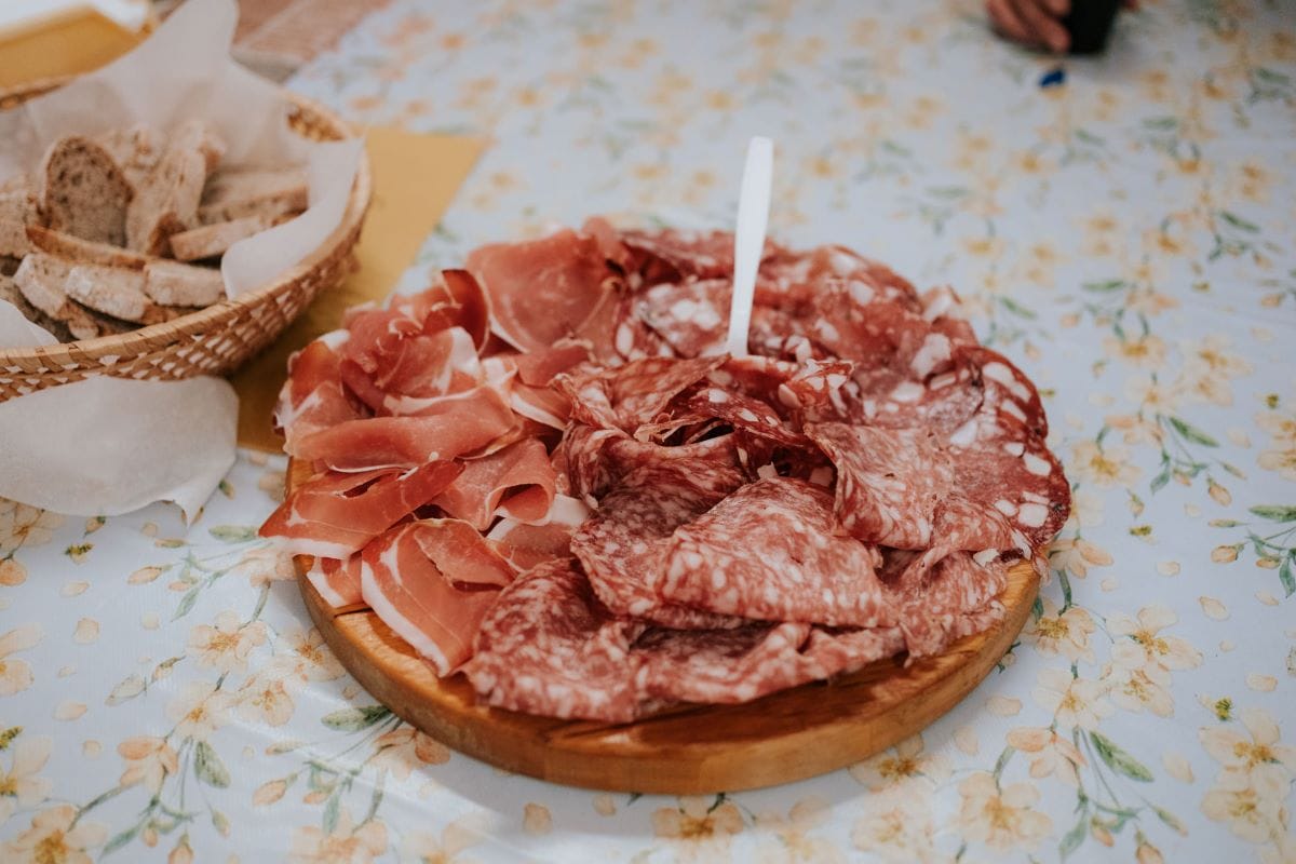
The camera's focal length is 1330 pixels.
(1) Which object lies further away from the lens, the white plastic utensil or the folded meat slice at (x=772, y=559)?
Solution: white plastic utensil
(2) which is deeper the round wooden cutting board or the bread slice at (x=171, y=190)
Solution: bread slice
(3) Need the camera-distance difference: the spot at (x=960, y=224) minus the spot at (x=412, y=373). (Unit: metres) Round it. Just the number.
Solution: 0.18
(4) The spot at (x=496, y=494) and the spot at (x=1240, y=383): which of them is farther from the lens?
Solution: spot at (x=1240, y=383)
(5) If you measured straight from the folded meat slice at (x=772, y=559) to the round wooden cutting board at (x=676, y=732) with a ruler, what would you get? (Unit: metres) Round it. Just the number.
Solution: 0.07
